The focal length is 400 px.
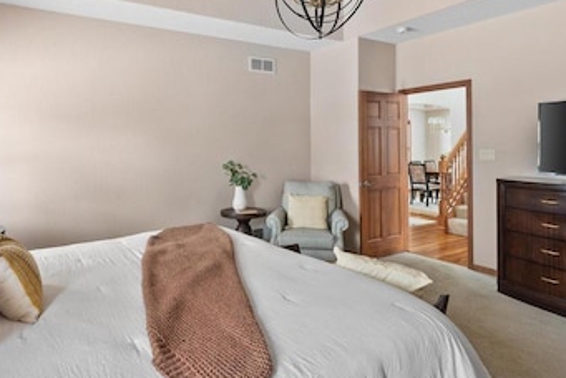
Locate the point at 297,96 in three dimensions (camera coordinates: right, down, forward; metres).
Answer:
(0.16, -1.20, 5.09)

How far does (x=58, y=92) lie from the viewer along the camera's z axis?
3400 mm

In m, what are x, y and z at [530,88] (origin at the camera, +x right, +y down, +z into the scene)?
(2.30, -0.98, 3.99)

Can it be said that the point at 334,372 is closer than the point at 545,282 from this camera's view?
Yes

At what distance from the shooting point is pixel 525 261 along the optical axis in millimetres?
3766

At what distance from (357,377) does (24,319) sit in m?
1.15

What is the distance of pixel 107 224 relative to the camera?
12.5 ft

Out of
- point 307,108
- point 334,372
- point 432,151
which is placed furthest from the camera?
point 432,151

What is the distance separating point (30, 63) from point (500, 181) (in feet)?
14.1

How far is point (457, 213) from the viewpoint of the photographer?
7157 mm

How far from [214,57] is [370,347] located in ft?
12.1

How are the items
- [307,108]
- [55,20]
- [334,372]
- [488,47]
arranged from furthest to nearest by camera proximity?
[307,108] > [488,47] > [55,20] > [334,372]

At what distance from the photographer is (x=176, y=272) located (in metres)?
1.91

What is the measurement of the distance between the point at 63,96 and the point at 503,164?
4.29 metres

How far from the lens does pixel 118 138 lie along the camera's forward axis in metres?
3.77

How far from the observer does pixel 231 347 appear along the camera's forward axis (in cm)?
128

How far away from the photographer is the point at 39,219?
3.42m

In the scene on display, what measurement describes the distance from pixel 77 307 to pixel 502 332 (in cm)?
296

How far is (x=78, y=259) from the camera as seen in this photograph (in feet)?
6.97

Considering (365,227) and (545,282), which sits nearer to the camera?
(545,282)

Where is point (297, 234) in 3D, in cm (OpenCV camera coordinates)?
(12, 45, 435)

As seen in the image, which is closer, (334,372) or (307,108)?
(334,372)

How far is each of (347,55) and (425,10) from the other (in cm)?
109
